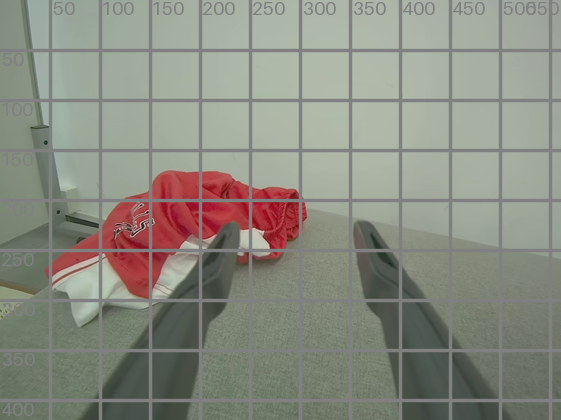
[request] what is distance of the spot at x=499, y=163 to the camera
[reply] 62.1 cm
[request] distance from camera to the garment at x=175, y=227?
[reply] 29.6 cm
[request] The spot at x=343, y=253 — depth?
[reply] 38.2 cm
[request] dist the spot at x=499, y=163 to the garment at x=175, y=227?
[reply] 69.2 cm
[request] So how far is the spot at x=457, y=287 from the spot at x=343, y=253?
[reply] 13.8 cm
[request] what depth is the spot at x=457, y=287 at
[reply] 33.0 cm
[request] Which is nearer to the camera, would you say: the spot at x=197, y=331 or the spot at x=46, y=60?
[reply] the spot at x=197, y=331
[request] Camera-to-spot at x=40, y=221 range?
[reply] 89.0 cm
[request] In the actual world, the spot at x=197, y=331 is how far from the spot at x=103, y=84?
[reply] 95.0 cm
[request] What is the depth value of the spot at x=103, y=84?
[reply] 80.6 cm
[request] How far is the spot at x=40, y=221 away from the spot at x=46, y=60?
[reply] 46.8 cm
